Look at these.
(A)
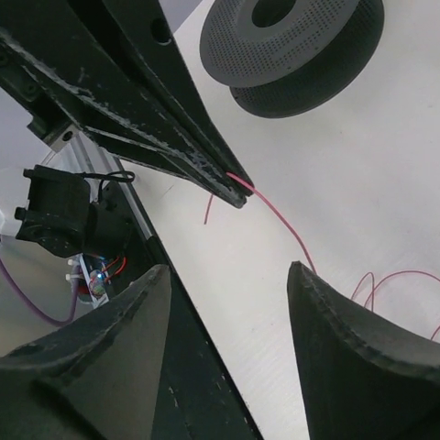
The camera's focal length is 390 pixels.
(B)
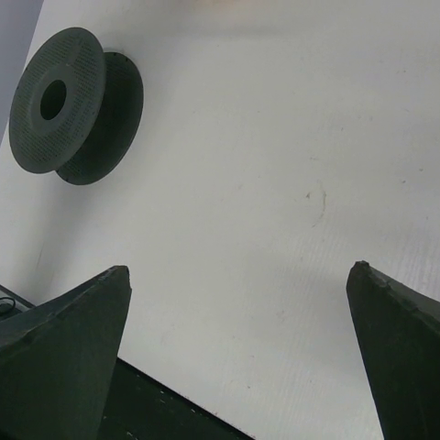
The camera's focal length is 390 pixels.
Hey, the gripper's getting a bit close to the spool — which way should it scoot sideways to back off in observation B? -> right
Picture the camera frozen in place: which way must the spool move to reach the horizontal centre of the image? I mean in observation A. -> left
